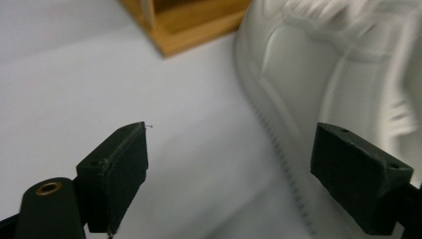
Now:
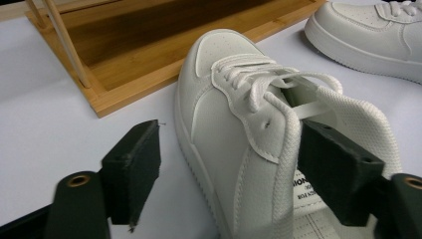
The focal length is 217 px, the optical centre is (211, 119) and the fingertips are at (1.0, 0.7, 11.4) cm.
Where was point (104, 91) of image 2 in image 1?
[168, 35]
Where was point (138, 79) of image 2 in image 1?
[199, 27]
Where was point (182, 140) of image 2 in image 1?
[247, 79]
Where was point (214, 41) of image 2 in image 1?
out of view
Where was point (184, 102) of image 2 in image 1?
[252, 42]
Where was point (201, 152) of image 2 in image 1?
[274, 81]
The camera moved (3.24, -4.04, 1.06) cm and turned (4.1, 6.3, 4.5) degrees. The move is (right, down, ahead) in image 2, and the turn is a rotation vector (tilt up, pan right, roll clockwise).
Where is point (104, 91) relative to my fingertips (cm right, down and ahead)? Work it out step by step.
In image 1: (168, 35)
Lens distortion: small
Corrected for the turn = (168, 35) rotated by (-4.1, -6.3, -4.5) degrees = (138, 55)
Shift in y = 55 − 91 = -36 px
Pixels from centre = 55 − 119 = -64 px
Depth = (focal length × move down − pixels from centre × move ahead) ÷ shift = (217 × (-4.04) − (-64) × 1.06) ÷ (-36) = (-876.68 − (-67.84)) ÷ (-36) = -808.84 ÷ (-36) = 22.5 cm
Right of the camera = (x − centre x) × depth ÷ focal length = (104 − 211) × 22.5 ÷ 217 = -11.1 cm
Down from the camera = (y − centre y) × depth ÷ focal length = (91 − 119) × 22.5 ÷ 217 = -2.9 cm
Offset = (right, down, depth) − fingertips = (-11.1, -2.9, 22.5) − (1.0, 0.7, 11.4) = (-12.1, -3.6, 11.1) cm
Is that point where the fingertips would close? no
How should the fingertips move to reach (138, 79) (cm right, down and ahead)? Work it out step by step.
In image 1: (199, 27)
Lens distortion: small
Corrected for the turn = (199, 27) rotated by (-4.1, -6.3, -4.5) degrees = (169, 46)
Shift in y = 46 − 79 = -33 px
Pixels from centre = 46 − 119 = -73 px
Depth = (focal length × move down − pixels from centre × move ahead) ÷ shift = (217 × (-4.04) − (-73) × 1.06) ÷ (-33) = (-876.68 − (-77.38)) ÷ (-33) = -799.3 ÷ (-33) = 24.2 cm
Right of the camera = (x − centre x) × depth ÷ focal length = (138 − 211) × 24.2 ÷ 217 = -8.1 cm
Down from the camera = (y − centre y) × depth ÷ focal length = (79 − 119) × 24.2 ÷ 217 = -4.5 cm
Offset = (right, down, depth) − fingertips = (-8.1, -4.5, 24.2) − (1.0, 0.7, 11.4) = (-9.1, -5.2, 12.8) cm
Is that point where the fingertips would close? no
